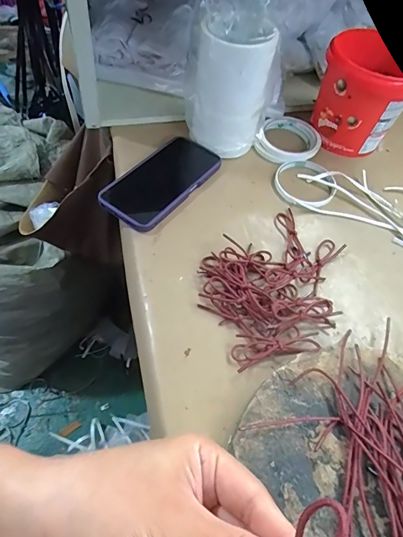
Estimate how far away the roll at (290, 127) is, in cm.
53.9
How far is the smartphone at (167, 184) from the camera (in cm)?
48.2
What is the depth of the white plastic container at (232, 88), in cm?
47.6
